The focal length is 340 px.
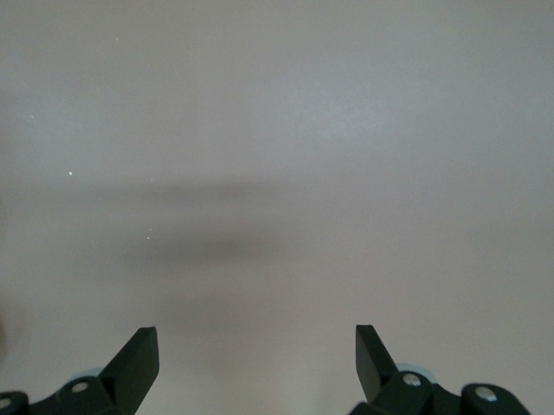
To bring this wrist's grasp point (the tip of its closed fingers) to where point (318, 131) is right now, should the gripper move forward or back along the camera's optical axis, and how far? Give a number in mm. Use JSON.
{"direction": "forward", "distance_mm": 356}

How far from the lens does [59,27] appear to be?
49.6 centimetres

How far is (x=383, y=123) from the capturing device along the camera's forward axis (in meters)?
0.516

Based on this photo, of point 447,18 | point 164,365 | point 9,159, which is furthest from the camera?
point 164,365

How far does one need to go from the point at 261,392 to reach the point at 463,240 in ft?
1.456

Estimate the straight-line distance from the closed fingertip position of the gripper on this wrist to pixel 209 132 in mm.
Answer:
412

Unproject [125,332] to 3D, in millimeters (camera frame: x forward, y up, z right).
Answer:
(590, -220, -273)

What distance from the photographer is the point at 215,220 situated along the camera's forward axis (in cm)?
54.9

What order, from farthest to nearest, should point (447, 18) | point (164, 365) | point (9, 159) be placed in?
point (164, 365) > point (9, 159) > point (447, 18)

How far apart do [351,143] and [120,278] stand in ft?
1.464

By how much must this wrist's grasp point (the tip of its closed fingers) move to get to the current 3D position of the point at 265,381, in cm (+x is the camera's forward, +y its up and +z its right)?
(44.2, -25.5, -1.4)

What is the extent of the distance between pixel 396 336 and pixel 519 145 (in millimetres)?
372

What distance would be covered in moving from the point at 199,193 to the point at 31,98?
29.6 cm

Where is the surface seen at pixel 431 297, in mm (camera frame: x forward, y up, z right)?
(570, -153, 261)

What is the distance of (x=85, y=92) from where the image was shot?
51.3 centimetres

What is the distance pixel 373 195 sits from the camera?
0.538 m

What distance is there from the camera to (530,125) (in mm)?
513

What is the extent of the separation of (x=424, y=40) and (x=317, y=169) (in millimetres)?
248

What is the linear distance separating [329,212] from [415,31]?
298 mm

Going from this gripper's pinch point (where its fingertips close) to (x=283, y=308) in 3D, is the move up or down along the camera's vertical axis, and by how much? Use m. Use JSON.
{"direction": "down", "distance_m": 0.112}

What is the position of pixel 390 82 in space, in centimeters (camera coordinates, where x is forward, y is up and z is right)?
(50.4, 19.1, 16.9)

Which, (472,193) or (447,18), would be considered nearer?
(447,18)

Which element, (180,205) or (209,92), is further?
(180,205)

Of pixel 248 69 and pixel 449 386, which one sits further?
pixel 449 386

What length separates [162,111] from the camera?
0.517 meters

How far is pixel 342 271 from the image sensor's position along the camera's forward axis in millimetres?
563

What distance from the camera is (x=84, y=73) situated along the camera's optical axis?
50.8 cm
